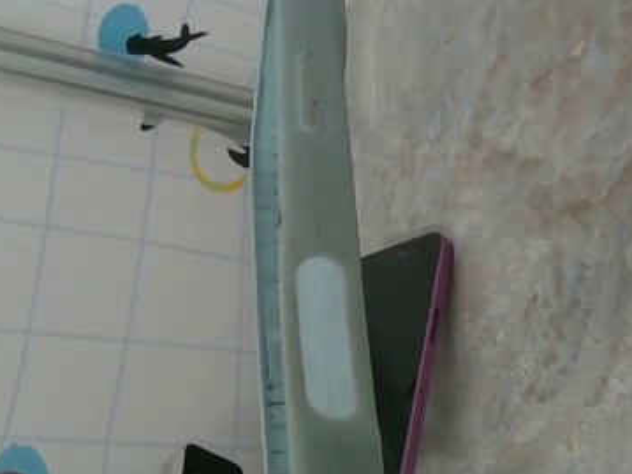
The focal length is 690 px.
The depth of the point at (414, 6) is 44 centimetres.
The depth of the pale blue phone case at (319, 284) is 8 centimetres.
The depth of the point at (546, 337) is 26 centimetres.
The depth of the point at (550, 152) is 28 centimetres.
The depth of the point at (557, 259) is 27 centimetres.
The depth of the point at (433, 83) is 39 centimetres.
